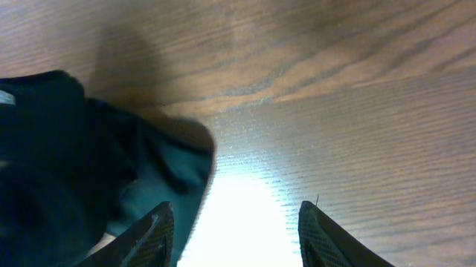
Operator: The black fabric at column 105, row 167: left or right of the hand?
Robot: left
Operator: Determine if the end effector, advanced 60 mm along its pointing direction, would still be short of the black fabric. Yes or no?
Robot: yes
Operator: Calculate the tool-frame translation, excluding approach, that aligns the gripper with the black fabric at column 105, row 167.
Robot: left 136 mm; down 65 mm
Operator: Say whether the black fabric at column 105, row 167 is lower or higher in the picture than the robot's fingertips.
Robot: higher
